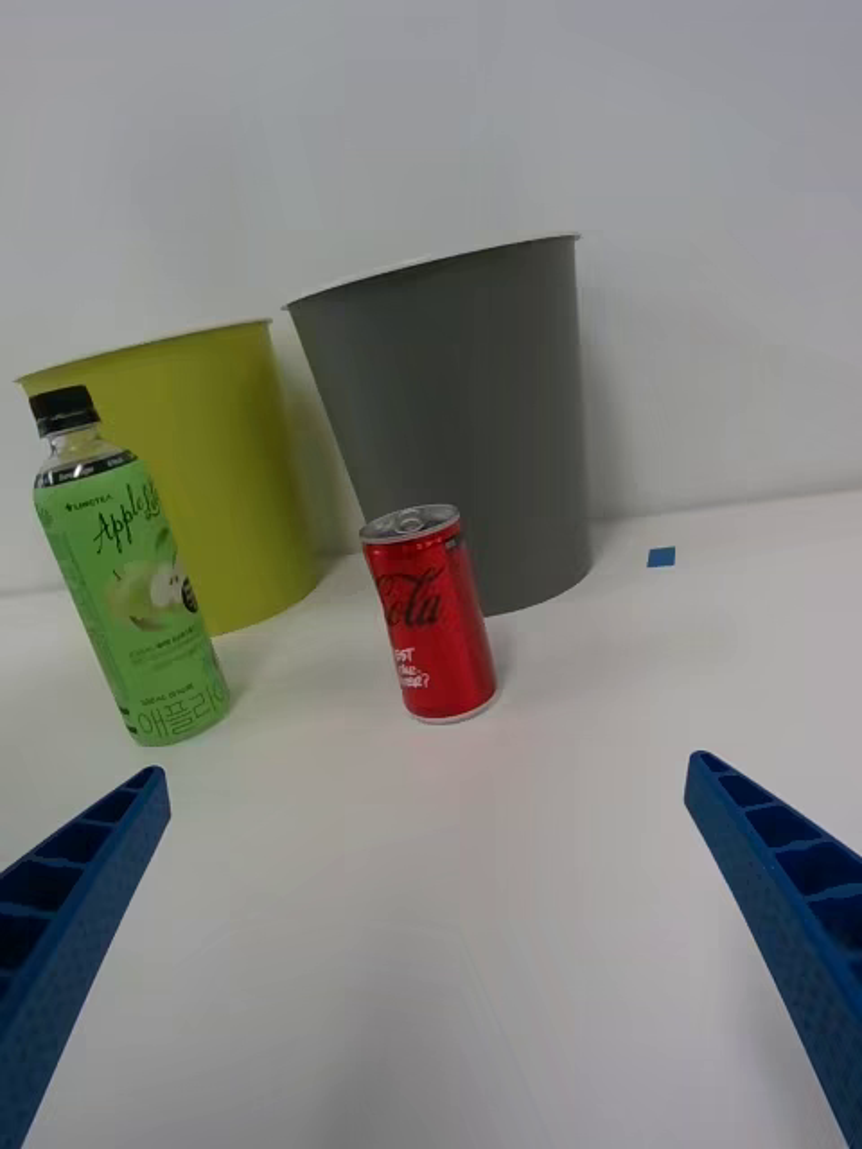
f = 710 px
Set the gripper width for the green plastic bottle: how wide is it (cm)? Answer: 6.0
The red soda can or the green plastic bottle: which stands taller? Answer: green plastic bottle
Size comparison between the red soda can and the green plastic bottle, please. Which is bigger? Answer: green plastic bottle
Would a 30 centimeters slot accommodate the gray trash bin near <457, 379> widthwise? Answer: yes
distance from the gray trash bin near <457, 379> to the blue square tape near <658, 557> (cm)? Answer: 21.0
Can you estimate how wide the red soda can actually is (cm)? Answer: 4.6
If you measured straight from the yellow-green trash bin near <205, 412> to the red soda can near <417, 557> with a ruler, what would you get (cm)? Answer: 26.8
